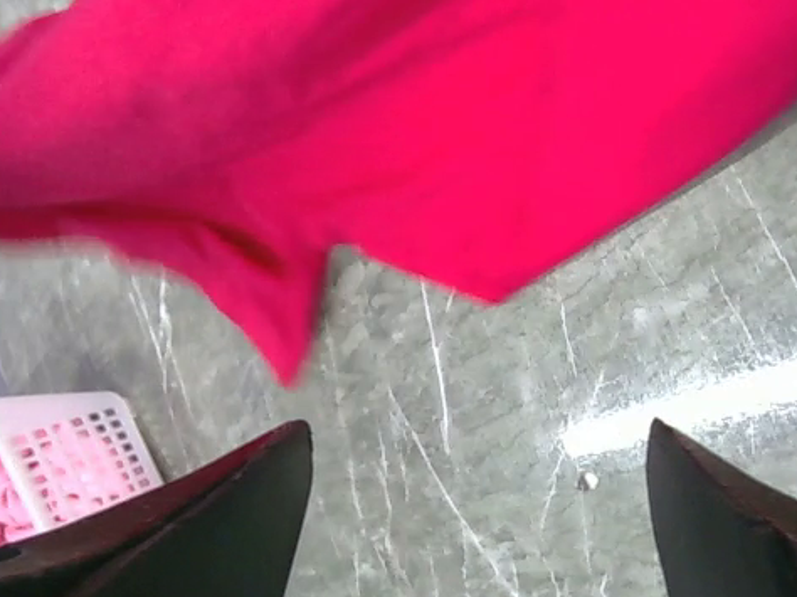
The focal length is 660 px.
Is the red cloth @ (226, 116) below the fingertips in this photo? no
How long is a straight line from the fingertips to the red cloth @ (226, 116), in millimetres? 222
